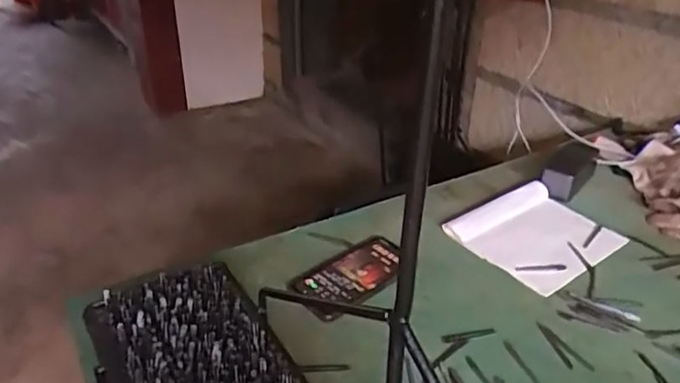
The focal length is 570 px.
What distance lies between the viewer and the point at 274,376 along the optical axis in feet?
1.549

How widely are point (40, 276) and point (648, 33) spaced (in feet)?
5.887

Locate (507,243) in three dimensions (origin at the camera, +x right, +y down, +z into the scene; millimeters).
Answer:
(231, 71, 776)

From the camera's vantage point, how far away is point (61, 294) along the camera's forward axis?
1.740 m

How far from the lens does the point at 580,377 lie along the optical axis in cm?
59.1

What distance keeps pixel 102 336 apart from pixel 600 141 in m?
0.852

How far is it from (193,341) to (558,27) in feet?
3.428

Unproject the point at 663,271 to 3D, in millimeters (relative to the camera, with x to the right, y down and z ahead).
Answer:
(425, 104, 737)

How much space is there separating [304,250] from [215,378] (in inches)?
12.49

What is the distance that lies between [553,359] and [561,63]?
2.761 ft

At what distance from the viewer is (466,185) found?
2.989 feet

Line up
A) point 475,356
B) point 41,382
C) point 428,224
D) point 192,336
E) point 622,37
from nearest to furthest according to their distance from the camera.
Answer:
point 192,336, point 475,356, point 428,224, point 622,37, point 41,382

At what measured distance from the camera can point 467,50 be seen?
4.503ft

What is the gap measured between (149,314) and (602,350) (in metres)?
0.479

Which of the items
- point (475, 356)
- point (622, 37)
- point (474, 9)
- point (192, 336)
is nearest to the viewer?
point (192, 336)

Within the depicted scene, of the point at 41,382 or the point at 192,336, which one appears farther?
the point at 41,382

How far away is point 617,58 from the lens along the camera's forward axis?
1118 millimetres

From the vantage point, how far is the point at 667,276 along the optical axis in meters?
0.730

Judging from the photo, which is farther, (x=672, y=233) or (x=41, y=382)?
(x=41, y=382)

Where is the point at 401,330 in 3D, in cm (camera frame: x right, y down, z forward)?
(3.6, 8.0, 33.0)

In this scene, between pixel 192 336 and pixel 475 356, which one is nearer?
pixel 192 336

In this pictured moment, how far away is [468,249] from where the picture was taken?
2.575ft

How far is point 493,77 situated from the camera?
4.803ft
